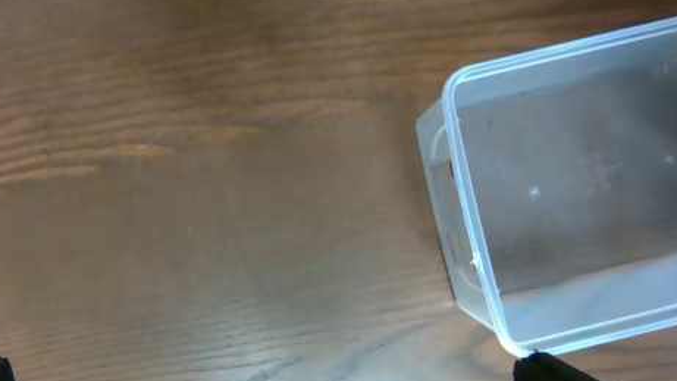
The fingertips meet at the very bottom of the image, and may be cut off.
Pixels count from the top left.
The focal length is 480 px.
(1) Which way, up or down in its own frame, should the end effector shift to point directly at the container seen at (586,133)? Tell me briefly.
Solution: It's down.
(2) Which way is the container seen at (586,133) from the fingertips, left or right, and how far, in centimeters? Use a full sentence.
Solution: Seen from the wrist camera, the container seen at (586,133) is offset from the fingertips by 25.3 centimeters right.
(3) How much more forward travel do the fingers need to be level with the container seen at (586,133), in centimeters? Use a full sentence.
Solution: The forward distance from the fingertips along the approach axis to the container seen at (586,133) is 31.5 centimeters.
